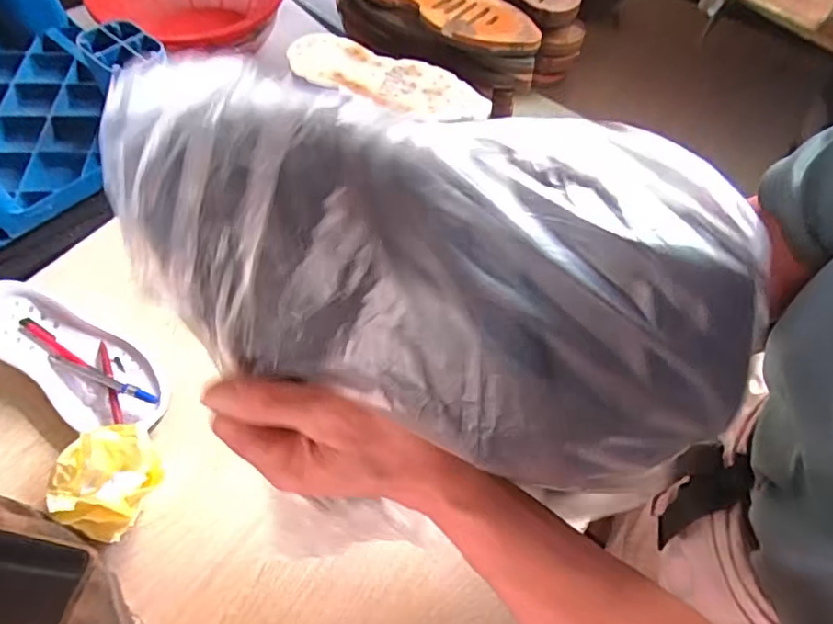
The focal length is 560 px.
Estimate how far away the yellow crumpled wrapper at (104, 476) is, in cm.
53.6
